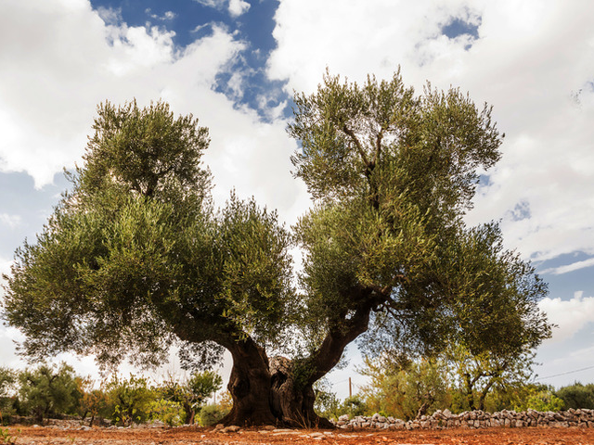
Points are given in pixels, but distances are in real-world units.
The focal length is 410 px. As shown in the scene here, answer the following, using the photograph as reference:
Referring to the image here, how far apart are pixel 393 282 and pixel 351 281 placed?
7.26 feet

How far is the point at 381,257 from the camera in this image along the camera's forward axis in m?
15.4

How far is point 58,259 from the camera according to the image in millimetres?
15445

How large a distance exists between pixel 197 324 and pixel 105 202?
6787mm

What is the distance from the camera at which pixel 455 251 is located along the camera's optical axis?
16.9 meters

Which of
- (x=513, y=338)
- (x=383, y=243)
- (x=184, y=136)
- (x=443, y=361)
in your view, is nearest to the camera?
(x=383, y=243)

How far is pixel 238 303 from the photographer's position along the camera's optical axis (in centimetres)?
1561

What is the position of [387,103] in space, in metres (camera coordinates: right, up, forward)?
(4.25, 5.59, 18.95)

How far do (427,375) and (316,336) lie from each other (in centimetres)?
1573

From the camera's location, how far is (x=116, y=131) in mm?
20688

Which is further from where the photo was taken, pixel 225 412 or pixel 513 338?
pixel 225 412

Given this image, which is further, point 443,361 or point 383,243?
point 443,361

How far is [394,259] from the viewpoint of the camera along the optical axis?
51.1 feet

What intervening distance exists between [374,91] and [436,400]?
24796 millimetres

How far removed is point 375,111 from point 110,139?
41.5 ft

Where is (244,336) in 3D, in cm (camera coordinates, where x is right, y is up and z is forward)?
(-211, -460, 1645)

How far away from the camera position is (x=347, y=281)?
60.1 feet

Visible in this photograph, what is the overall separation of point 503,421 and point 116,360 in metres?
20.7

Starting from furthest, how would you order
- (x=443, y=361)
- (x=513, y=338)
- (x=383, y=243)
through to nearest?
(x=443, y=361) > (x=513, y=338) > (x=383, y=243)

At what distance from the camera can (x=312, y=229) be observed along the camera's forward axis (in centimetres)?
2080

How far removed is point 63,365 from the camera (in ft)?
108

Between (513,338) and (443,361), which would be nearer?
(513,338)

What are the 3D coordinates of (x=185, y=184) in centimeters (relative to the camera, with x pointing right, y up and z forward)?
(-596, 201, 2174)
